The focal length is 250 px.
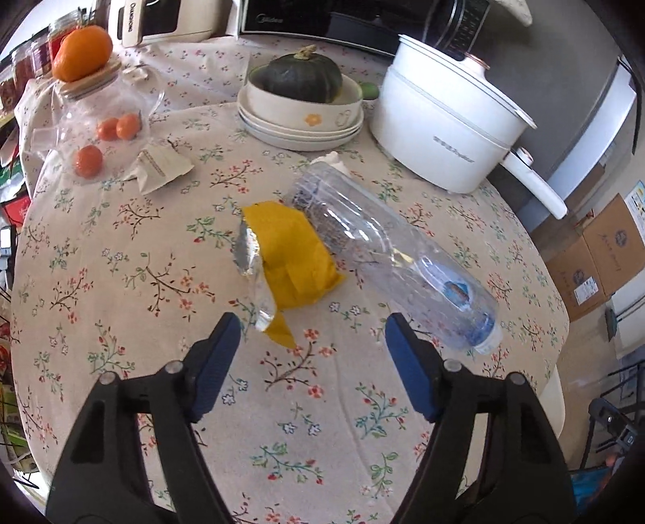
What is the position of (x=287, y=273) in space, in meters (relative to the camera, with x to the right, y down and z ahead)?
(-0.018, 0.014, 0.181)

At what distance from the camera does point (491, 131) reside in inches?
8.45

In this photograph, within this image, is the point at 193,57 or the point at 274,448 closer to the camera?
the point at 274,448

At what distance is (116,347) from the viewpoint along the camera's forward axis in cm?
13.5

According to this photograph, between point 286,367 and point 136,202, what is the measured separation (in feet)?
0.706

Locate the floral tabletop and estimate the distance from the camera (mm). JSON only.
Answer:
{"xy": [121, 250], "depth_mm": 175}

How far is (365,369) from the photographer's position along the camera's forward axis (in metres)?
0.175

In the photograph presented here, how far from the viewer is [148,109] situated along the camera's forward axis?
0.246 meters

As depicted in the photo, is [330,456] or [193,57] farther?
[193,57]

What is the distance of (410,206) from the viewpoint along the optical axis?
0.936 feet

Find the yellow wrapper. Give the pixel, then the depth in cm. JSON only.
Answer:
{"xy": [296, 252], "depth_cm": 18.4}

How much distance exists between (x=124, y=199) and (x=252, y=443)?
0.837ft

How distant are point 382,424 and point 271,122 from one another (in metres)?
0.315

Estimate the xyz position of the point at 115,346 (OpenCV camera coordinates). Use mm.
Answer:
(-150, 71, 135)

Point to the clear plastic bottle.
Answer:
[387,250]

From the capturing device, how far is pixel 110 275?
0.161 meters

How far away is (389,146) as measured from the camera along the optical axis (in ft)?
1.023

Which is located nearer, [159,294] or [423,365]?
[423,365]

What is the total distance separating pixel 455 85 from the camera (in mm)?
195

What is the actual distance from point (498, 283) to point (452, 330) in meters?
0.153
